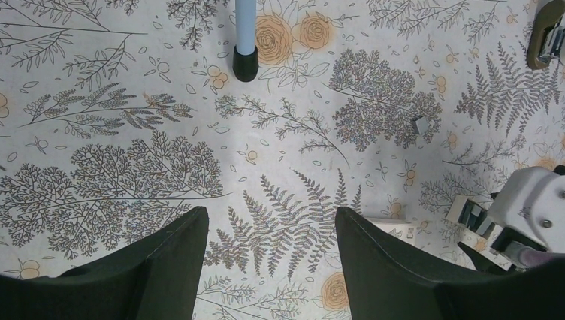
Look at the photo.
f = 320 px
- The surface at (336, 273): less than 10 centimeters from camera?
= no
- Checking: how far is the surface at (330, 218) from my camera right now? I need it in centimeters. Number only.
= 29.8
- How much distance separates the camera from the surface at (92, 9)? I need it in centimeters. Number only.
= 21.8
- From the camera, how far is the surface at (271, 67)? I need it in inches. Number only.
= 10.4
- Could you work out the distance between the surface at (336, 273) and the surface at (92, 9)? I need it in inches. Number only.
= 11.5
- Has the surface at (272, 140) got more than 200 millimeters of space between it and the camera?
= yes
